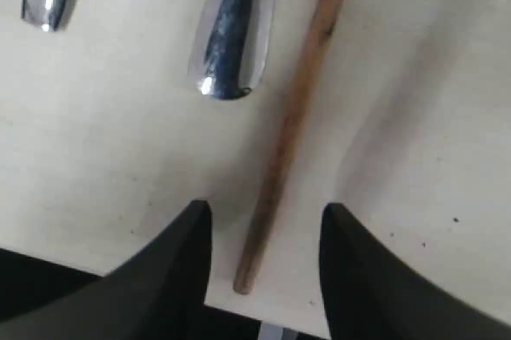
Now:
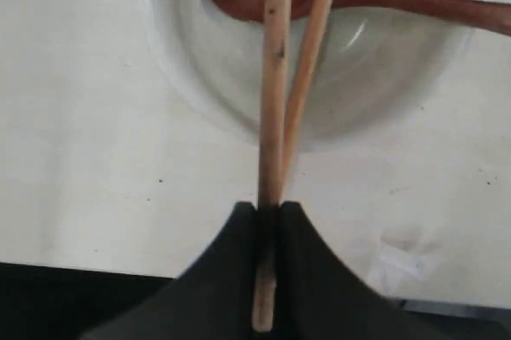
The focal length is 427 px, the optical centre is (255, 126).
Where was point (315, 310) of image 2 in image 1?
on the gripper
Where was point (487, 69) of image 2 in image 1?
out of view
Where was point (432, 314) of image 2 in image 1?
out of view
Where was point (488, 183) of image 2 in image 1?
out of view
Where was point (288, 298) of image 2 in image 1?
on the gripper
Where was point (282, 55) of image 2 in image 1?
moved
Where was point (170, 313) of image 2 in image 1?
on the gripper
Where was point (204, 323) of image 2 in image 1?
on the gripper
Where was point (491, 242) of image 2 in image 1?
out of view
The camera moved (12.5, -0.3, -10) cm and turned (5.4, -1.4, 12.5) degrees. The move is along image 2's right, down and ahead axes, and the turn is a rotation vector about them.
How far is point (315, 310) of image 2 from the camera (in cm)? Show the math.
Match in image 1: it moves with the camera, so can't triangulate
Depth ≈ 6.6 cm
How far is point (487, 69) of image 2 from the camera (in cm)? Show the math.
Match in image 1: out of view, so can't triangulate
Depth ≈ 22.8 cm
